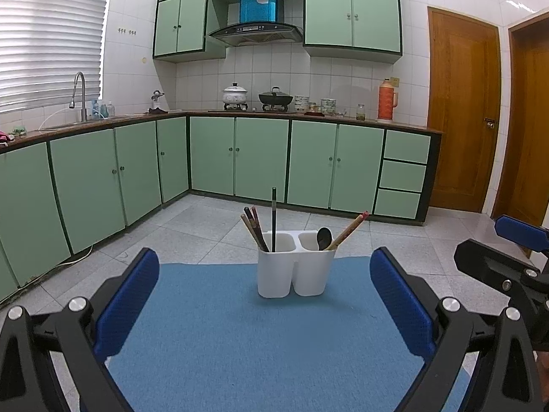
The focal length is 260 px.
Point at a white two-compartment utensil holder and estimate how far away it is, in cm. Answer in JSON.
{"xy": [297, 260], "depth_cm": 46.2}
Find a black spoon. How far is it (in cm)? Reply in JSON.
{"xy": [325, 239], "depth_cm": 50.5}
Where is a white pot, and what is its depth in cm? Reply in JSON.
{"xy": [233, 94], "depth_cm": 224.4}
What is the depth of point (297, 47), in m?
2.271
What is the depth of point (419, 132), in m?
1.653
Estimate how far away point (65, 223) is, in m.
1.128
